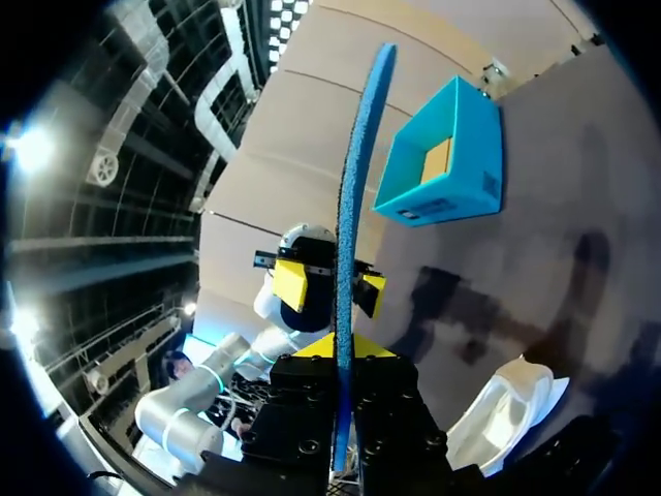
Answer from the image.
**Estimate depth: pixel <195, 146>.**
Depth: 388.7 cm.

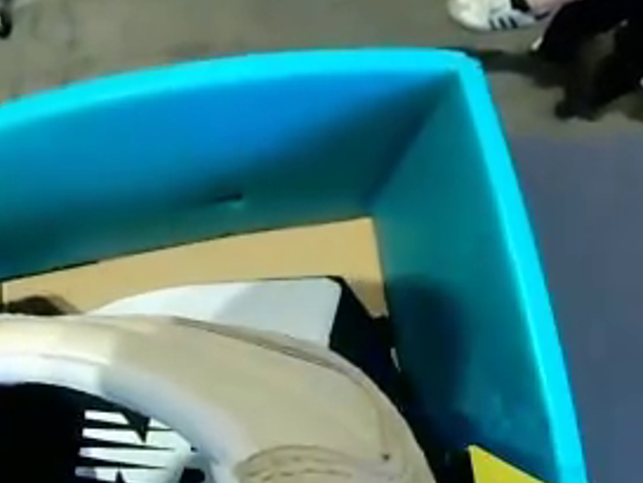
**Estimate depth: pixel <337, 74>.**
Depth: 12.8 cm.

